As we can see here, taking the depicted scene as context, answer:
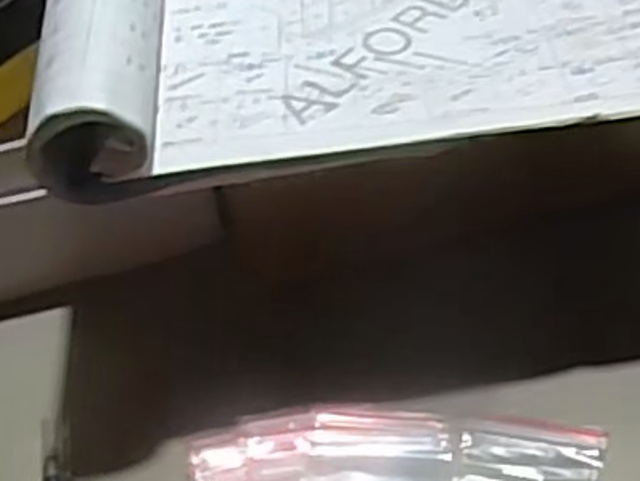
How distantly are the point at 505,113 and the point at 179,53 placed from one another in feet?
0.547

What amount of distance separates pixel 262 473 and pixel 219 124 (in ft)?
0.507

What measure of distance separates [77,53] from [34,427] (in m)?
0.185

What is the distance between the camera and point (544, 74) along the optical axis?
42.6cm

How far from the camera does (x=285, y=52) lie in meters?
0.465

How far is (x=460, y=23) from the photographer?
1.539ft

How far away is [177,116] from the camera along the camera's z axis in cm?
43.1

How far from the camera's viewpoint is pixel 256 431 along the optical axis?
0.432 m

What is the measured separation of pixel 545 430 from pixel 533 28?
19.3cm

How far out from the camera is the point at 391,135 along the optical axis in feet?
1.341

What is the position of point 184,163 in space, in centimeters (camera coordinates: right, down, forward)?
(-5.8, -3.3, 41.0)

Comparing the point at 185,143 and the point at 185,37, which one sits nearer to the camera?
the point at 185,143

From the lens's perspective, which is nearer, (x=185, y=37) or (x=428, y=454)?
(x=428, y=454)

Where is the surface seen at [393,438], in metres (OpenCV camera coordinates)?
(0.033, 0.090, 0.425)

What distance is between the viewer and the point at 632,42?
1.433 feet

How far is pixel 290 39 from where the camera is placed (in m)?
0.473

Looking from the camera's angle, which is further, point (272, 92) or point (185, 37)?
point (185, 37)

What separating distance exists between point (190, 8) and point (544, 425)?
27.8 centimetres

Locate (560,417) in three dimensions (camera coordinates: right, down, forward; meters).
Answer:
(0.110, 0.081, 0.424)

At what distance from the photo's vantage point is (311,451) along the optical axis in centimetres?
41.8
